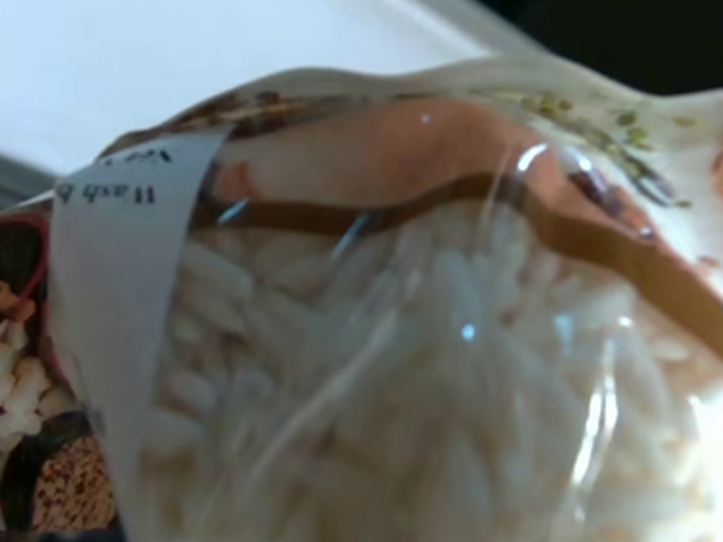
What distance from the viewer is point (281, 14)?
40.0 centimetres

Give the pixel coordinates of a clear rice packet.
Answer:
[480,392]

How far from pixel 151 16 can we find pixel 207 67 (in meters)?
0.048

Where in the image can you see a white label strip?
(119, 277)

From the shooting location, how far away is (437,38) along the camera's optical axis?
43.6 centimetres

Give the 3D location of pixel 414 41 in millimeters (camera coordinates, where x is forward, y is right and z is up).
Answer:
(434, 36, 159)

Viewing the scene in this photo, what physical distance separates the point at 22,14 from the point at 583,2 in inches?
14.99

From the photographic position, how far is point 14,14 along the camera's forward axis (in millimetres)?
365

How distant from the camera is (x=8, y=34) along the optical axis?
37.3 centimetres

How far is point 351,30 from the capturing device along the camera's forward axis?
1.371ft

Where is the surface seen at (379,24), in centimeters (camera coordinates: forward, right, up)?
(42.0, 1.2, 16.5)

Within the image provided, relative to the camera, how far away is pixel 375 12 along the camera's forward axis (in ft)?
1.351

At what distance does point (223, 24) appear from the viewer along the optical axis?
397 millimetres

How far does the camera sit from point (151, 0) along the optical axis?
0.377m
